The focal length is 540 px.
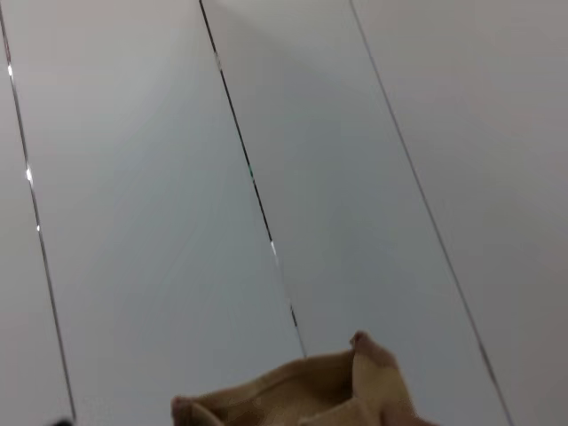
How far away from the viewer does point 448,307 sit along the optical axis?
0.697 metres

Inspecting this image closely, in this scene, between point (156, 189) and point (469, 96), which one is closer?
point (469, 96)

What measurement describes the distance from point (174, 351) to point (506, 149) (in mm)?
591

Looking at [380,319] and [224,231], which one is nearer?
[380,319]

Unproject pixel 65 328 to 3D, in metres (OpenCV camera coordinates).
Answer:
(-0.338, 0.172, 0.816)

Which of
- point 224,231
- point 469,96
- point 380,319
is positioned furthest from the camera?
point 224,231

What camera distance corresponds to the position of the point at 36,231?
839 mm

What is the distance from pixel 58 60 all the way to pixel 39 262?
36.7 cm

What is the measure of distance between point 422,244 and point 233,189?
435 mm

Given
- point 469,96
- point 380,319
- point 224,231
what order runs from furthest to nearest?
point 224,231
point 380,319
point 469,96

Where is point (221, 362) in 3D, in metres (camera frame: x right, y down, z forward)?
(-0.116, 0.252, 0.916)

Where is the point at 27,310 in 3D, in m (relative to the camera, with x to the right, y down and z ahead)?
(-0.385, 0.140, 0.795)

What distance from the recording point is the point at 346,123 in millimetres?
825

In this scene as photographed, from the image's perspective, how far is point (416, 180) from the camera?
28.60 inches

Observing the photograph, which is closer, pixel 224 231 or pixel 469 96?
pixel 469 96

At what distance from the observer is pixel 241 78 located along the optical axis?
3.474ft

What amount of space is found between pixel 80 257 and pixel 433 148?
565mm

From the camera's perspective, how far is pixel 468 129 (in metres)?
0.663

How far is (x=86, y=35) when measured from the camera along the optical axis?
99.8 centimetres

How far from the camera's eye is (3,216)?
0.820 m

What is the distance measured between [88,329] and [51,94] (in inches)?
15.98

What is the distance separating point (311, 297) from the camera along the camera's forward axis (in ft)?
3.132

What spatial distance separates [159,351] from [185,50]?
0.602m
